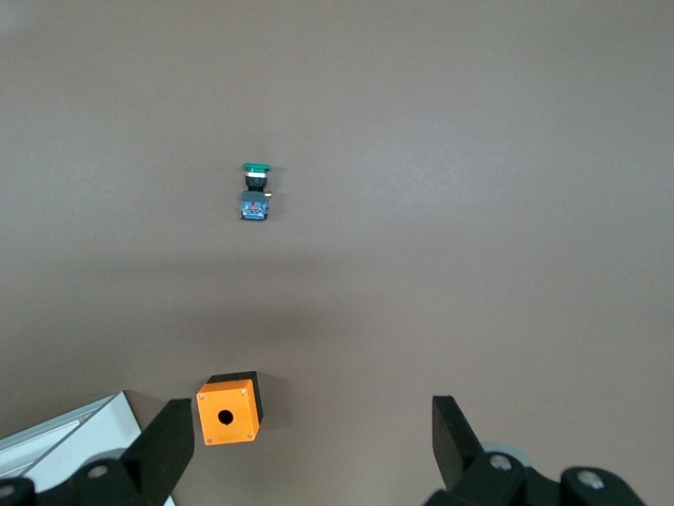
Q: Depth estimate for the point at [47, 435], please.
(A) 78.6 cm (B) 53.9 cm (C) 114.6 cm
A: (B) 53.9 cm
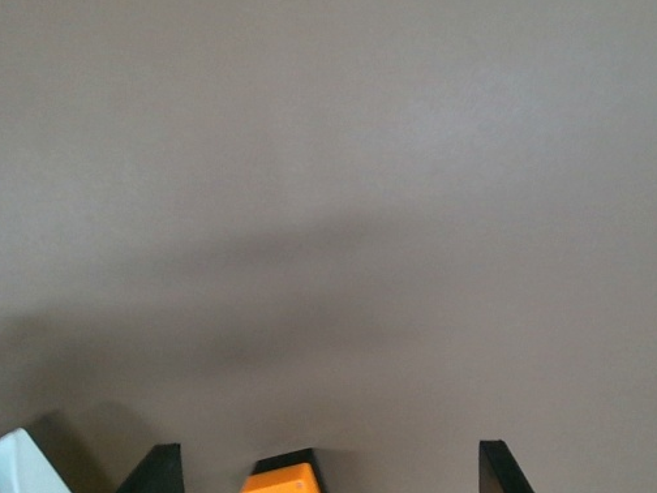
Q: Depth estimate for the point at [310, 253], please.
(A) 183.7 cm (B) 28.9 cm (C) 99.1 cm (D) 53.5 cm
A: (D) 53.5 cm
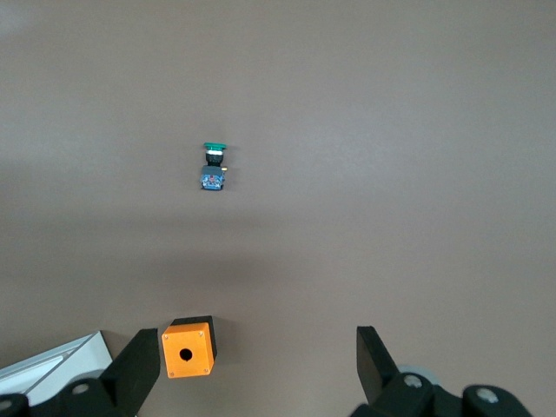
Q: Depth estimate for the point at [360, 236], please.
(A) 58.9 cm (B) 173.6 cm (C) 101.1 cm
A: (A) 58.9 cm
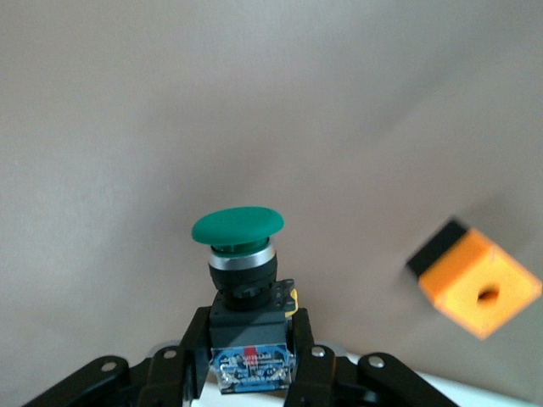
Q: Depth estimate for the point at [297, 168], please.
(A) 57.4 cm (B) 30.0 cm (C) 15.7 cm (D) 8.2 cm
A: (B) 30.0 cm
